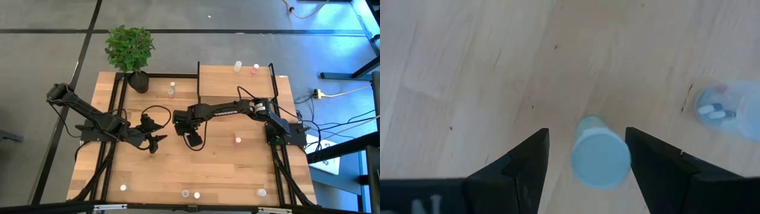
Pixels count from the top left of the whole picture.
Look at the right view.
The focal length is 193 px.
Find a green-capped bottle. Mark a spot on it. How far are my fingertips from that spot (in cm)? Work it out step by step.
Where the fingertips would meet: at (587, 138), depth ≈ 10.9 cm
Green-capped bottle: at (600, 155), depth ≈ 8.3 cm
Ahead = object depth - fingertip depth = 8.3 - 10.9 = -2.6 cm
Right of the fingertips ≈ 0.3 cm
Down from the fingertips ≈ 0.3 cm
Total distance = √(ahead² + right² + down²) = √((-2.6)² + 0.3² + 0.3²) = 2.6 cm
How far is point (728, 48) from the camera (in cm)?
13.4
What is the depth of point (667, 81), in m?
0.14
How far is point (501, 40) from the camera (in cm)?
14.2
